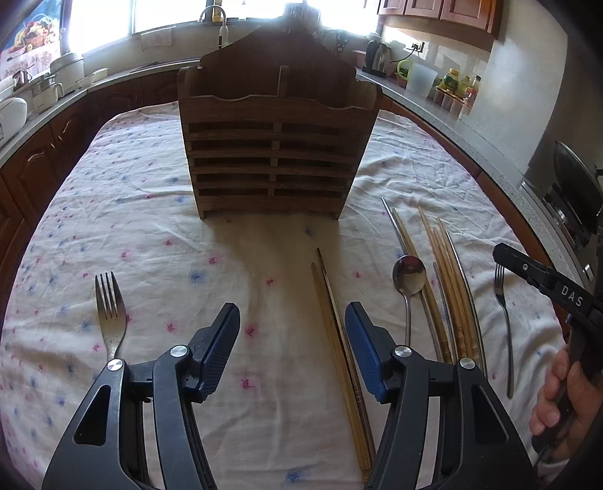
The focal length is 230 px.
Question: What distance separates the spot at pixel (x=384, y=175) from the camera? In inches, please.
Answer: ~12.2 in

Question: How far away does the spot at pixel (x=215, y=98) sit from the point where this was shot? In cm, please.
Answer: ~12.9 cm

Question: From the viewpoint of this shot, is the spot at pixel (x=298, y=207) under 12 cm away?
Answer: no

